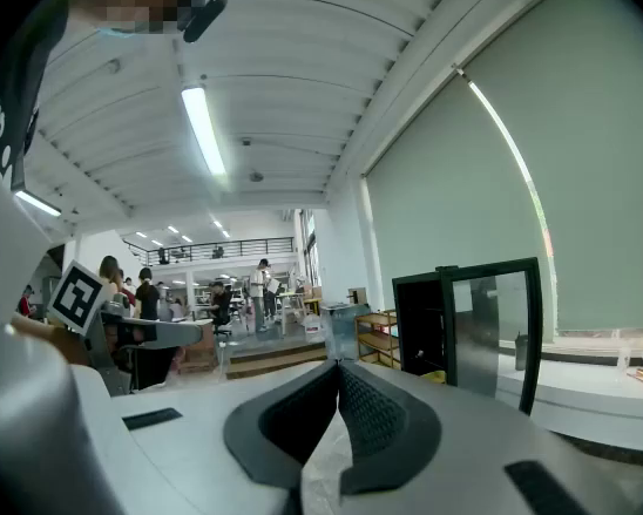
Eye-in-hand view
Checking the fridge at (x=428, y=325) against the spot at (x=313, y=189), the one with less depth is the fridge at (x=428, y=325).
The spot at (x=220, y=309) is farther from the camera than the spot at (x=414, y=162) by 1.80 m.
The depth at the spot at (x=437, y=165) is 1.27 m.
The z-distance from the camera to the spot at (x=207, y=269) is 4.91 m.
The distance of the spot at (x=207, y=183) from the fridge at (x=428, y=325) is about 3.15 m.
Measured in 3D, the distance from the spot at (x=207, y=269) to the spot at (x=313, y=189) is 3.98 m.
The camera is separated from the spot at (x=207, y=183) by 2.37 m.
